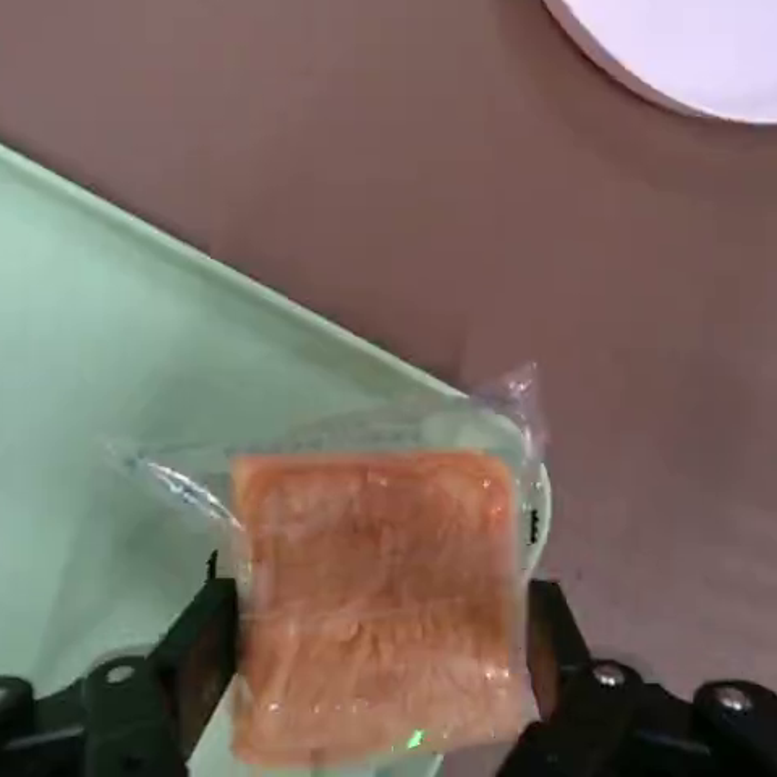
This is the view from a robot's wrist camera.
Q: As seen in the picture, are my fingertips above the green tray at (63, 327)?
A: No.
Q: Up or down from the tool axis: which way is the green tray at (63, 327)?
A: Shift up.
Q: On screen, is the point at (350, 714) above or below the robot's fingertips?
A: The point at (350, 714) appears below the robot's fingertips in the image.
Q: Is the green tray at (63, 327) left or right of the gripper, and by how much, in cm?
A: Approximately 9.2 centimeters to the left.
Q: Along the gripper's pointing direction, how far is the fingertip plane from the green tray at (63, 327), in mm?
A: 27 millimeters more.
